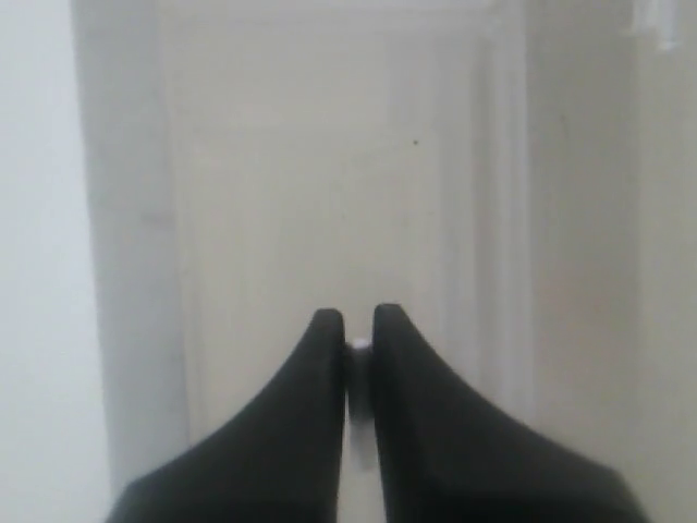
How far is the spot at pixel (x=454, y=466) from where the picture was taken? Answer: 64 millimeters
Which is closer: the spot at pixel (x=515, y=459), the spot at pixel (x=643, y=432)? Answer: the spot at pixel (x=515, y=459)
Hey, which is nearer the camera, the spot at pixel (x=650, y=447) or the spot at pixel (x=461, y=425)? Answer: the spot at pixel (x=461, y=425)
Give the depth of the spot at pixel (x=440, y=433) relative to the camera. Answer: 71 millimeters
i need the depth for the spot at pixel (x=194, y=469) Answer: 64 millimeters
